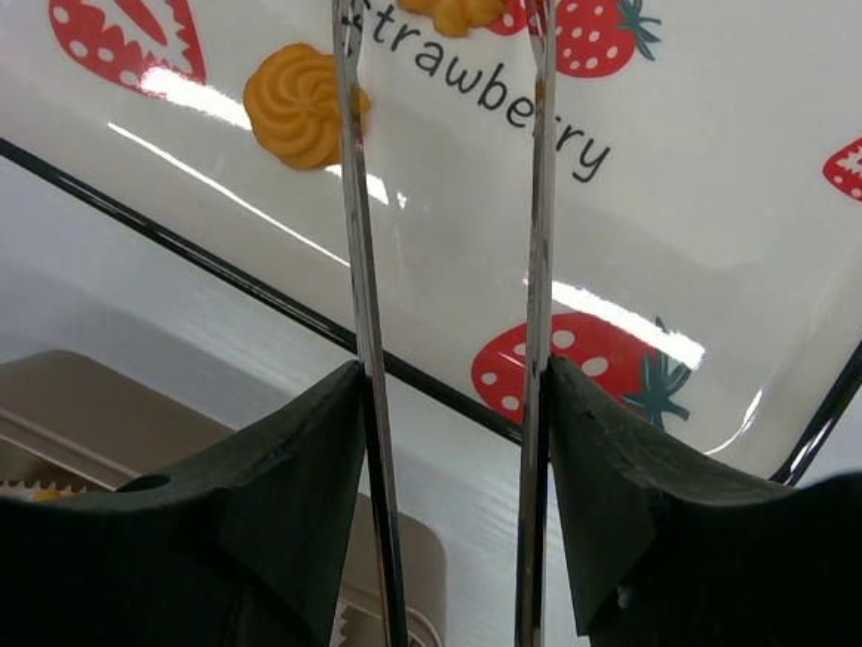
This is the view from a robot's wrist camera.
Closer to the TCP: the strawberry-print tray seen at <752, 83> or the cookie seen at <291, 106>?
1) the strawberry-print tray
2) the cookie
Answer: 2)
